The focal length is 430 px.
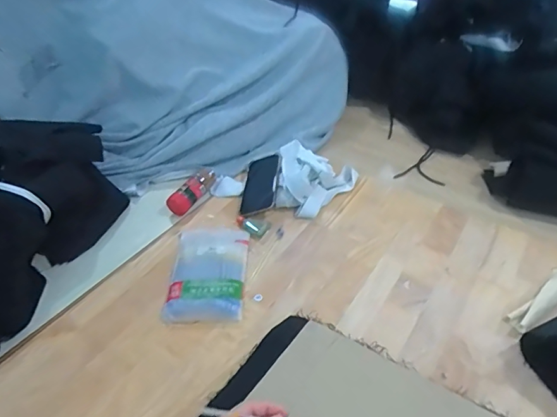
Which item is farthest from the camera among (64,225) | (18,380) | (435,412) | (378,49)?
(378,49)

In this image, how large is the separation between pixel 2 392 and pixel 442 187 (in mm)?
765

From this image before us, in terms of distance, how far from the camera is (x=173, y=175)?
87.9cm

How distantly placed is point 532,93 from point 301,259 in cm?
58.7

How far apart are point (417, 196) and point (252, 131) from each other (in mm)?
374

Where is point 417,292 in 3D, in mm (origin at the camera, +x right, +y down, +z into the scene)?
(213, 128, 649)

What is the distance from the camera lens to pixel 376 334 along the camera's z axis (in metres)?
0.601

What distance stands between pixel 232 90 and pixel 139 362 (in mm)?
566

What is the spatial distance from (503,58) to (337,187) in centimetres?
48.2

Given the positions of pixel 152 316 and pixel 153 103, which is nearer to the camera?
pixel 152 316

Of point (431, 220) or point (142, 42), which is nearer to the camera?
point (431, 220)

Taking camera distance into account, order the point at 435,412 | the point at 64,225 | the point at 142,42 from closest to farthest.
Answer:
the point at 435,412, the point at 64,225, the point at 142,42

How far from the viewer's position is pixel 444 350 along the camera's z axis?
579 mm

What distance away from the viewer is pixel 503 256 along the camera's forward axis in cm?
67.5

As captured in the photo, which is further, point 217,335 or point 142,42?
point 142,42

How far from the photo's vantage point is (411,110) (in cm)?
101.9

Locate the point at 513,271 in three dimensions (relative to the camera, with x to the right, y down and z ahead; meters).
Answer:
(0.369, 0.098, 0.652)

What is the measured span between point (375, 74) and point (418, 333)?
0.718 meters

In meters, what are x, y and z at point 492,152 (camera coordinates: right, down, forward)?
(0.475, -0.124, 0.910)

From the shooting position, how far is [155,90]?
35.33 inches

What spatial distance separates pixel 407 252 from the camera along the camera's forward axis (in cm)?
70.3

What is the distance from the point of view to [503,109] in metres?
0.874

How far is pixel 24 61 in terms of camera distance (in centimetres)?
102.1
